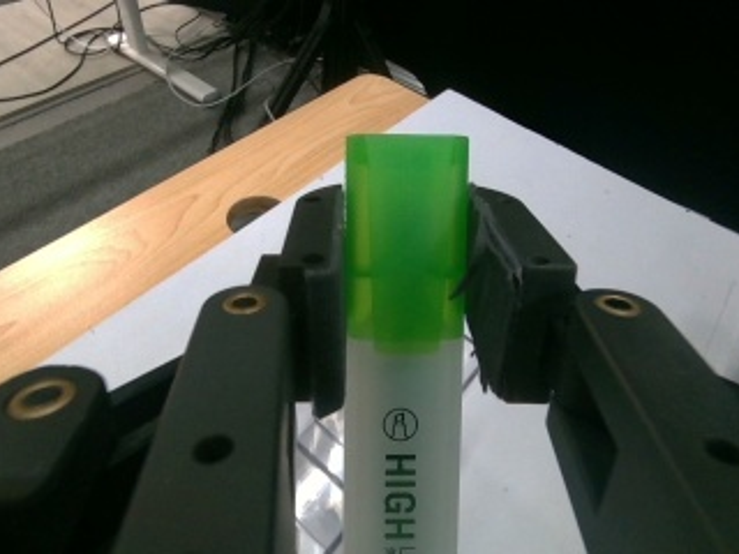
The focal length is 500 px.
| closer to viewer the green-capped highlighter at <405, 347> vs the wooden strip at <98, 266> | the green-capped highlighter |
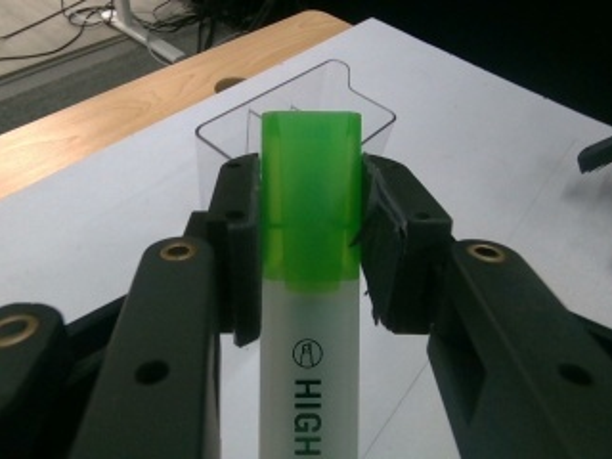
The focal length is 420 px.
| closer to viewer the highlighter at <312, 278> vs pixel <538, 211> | the highlighter at <312, 278> |
